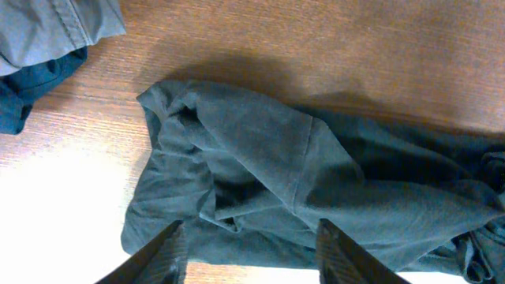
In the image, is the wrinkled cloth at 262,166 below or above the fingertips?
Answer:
In the image, the wrinkled cloth at 262,166 is above the fingertips.
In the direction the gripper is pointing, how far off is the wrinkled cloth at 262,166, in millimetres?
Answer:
Around 81mm to go.
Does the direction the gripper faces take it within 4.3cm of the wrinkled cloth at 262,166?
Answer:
Yes.
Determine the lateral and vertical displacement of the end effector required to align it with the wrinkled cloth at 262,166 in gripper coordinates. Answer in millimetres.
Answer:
It's 7mm right and 21mm down in the gripper's frame.
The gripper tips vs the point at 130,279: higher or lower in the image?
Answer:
In the image, the gripper tips appear higher than the point at 130,279.
